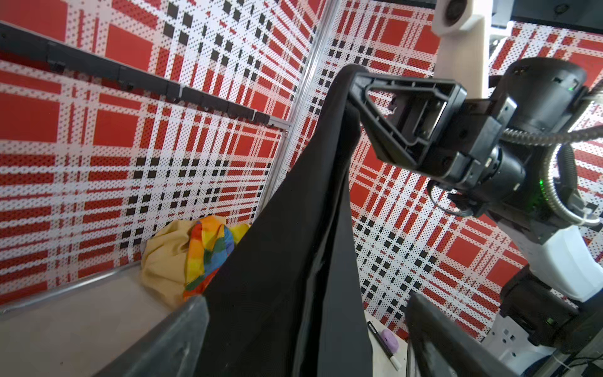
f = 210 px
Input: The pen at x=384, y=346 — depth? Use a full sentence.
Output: The distance from the camera to the pen at x=384, y=346 is 64.5 cm.
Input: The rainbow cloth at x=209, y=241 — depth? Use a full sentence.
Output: The distance from the camera to the rainbow cloth at x=209, y=241 is 65.8 cm.
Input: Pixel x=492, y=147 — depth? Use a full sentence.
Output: The distance from the camera to pixel x=492, y=147 is 14.6 cm.
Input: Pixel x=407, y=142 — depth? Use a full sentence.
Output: The distance from the camera to pixel x=407, y=142 is 15.9 cm.
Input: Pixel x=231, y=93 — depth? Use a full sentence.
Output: The distance from the camera to pixel x=231, y=93 is 60.9 cm.
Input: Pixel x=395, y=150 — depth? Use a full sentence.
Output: The distance from the camera to pixel x=395, y=150 is 16.5 cm.
